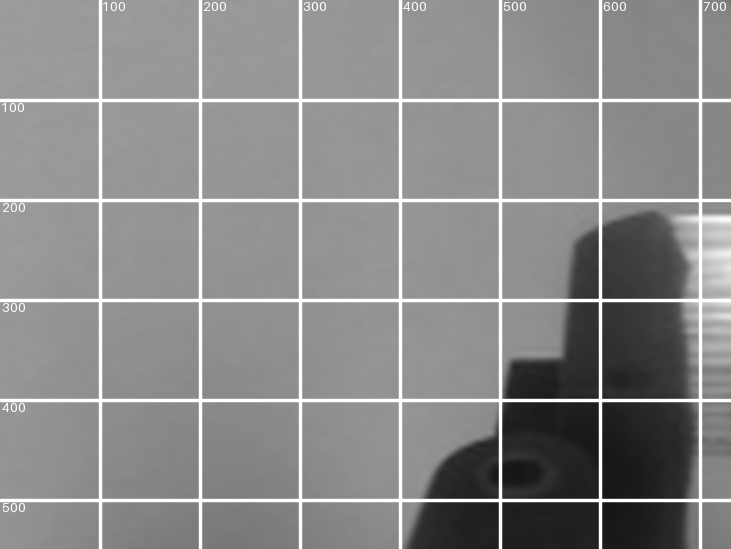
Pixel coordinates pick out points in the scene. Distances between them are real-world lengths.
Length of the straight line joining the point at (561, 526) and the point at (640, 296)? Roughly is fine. Looks like 0.03 m.
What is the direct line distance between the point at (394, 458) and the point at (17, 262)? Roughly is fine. That's roughly 0.08 m.
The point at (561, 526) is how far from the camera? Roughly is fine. About 0.06 m.
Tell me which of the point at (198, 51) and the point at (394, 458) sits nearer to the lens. It's the point at (394, 458).
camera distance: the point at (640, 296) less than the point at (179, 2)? yes
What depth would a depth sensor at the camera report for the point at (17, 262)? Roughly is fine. I'd say 0.21 m.
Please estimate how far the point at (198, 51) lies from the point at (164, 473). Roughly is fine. Just about 0.09 m.
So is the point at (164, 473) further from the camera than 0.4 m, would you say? no
